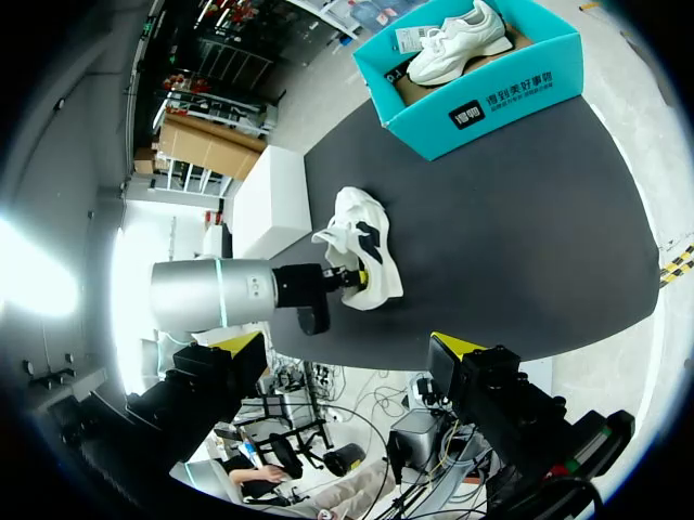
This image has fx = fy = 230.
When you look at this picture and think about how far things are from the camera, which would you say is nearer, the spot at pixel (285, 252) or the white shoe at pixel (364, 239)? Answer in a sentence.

Checking the spot at pixel (285, 252) against the white shoe at pixel (364, 239), the one with less depth is the white shoe at pixel (364, 239).

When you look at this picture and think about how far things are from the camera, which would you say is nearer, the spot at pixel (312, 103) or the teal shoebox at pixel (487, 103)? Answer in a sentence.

Checking the spot at pixel (312, 103) against the teal shoebox at pixel (487, 103), the one with less depth is the teal shoebox at pixel (487, 103).

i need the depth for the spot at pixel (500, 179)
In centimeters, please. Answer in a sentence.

The spot at pixel (500, 179) lies at roughly 32.0 centimeters from the camera.

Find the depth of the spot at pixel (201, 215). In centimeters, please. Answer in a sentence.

The spot at pixel (201, 215) has a depth from the camera of 415.4 centimeters.

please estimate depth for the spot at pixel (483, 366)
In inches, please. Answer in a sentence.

The spot at pixel (483, 366) is at a depth of 2.4 inches.

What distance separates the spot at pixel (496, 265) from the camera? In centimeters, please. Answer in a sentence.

In camera coordinates, the spot at pixel (496, 265) has a depth of 32.7 centimeters.

